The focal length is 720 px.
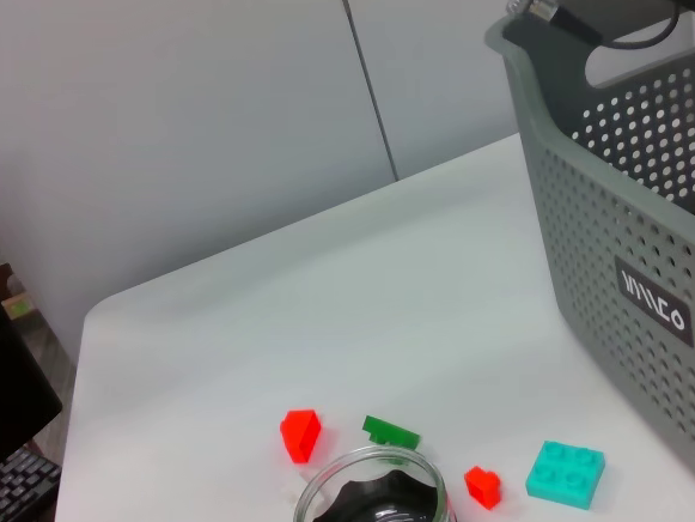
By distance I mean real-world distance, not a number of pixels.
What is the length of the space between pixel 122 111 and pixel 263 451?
0.37m

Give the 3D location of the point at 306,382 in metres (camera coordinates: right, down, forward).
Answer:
(-0.029, 0.087, 0.516)

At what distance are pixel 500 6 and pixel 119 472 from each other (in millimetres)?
548

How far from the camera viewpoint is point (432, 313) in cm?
53.9

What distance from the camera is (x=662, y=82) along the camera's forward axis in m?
0.47

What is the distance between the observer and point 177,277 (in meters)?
0.72

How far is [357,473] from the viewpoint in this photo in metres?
0.38

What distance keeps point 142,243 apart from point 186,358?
193 mm

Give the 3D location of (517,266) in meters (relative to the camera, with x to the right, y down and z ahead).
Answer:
(0.130, 0.004, 0.556)

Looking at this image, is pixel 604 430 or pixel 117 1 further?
pixel 117 1

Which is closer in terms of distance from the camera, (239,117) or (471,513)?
(471,513)

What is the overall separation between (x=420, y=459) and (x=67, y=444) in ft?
1.01

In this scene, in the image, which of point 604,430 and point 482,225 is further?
point 482,225

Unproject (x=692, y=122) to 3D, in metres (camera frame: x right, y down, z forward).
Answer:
(0.229, -0.092, 0.486)

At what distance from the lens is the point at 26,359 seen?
2.436 ft

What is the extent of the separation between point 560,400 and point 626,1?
0.792ft

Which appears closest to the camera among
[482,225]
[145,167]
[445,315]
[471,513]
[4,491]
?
[471,513]

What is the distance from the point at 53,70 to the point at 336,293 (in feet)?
1.05

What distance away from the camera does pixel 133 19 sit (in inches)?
25.36

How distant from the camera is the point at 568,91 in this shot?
45.1 centimetres

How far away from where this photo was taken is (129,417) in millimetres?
550

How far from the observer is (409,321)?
0.54 metres

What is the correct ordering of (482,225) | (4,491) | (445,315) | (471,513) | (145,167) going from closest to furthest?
(471,513), (445,315), (482,225), (145,167), (4,491)
